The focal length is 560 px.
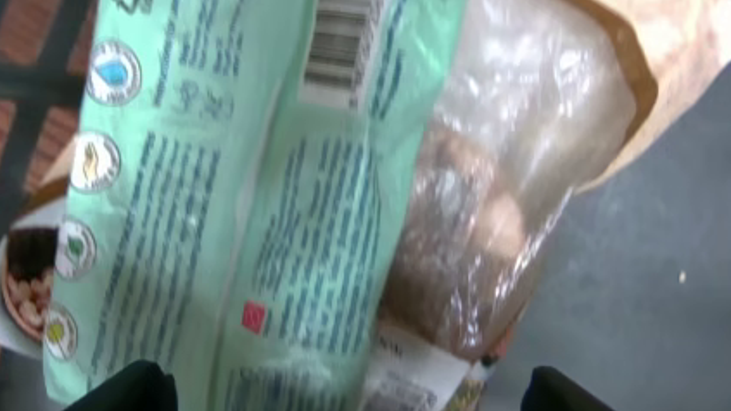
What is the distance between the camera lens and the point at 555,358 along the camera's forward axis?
0.166m

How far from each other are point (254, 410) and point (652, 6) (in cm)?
12.9

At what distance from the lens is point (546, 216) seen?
0.455ft

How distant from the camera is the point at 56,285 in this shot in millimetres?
117

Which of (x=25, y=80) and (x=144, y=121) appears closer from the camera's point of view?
(x=144, y=121)

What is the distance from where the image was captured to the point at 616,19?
136 millimetres

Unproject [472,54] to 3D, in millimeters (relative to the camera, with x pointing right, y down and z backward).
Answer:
(26, -36, -135)

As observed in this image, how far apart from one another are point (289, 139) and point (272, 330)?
3.7 centimetres

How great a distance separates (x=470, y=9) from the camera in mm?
135

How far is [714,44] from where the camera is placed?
0.137 metres

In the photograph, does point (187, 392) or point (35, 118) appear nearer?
point (187, 392)

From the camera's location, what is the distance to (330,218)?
105 millimetres

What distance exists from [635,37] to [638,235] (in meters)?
0.054

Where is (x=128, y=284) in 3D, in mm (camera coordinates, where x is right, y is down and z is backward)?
(-49, 16, -114)

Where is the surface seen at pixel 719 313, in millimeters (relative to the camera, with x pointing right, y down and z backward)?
(97, 30, -158)

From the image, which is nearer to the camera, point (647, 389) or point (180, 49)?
point (180, 49)

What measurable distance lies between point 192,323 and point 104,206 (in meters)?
0.031

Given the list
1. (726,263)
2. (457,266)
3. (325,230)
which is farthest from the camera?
(726,263)

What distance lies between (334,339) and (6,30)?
103mm

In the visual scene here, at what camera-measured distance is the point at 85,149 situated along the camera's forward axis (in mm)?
115

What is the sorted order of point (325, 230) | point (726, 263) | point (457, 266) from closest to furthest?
point (325, 230)
point (457, 266)
point (726, 263)

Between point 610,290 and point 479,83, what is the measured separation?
0.072 m

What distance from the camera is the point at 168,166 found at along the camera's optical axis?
111mm
